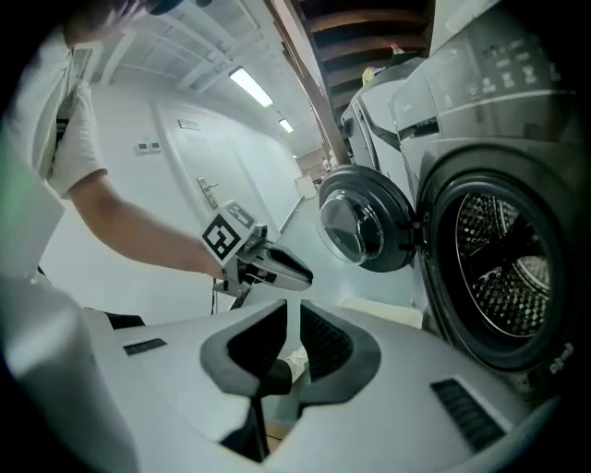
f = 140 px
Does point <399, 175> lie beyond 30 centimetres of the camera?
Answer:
yes
